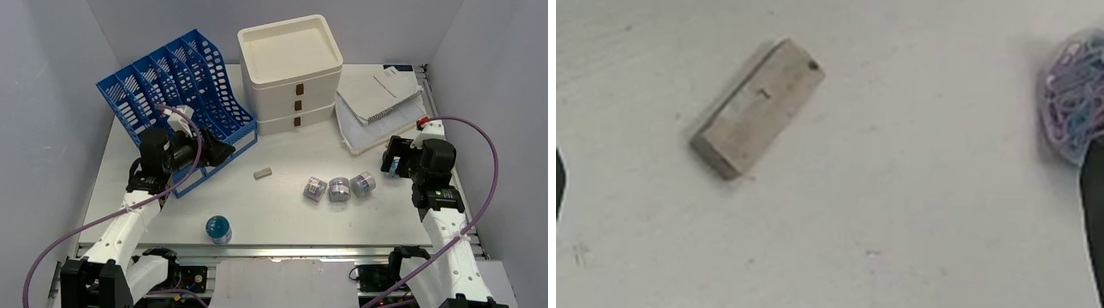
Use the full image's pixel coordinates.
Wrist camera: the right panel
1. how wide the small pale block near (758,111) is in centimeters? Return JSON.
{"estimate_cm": 2.3}
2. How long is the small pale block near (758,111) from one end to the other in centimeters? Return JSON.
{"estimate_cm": 5.6}
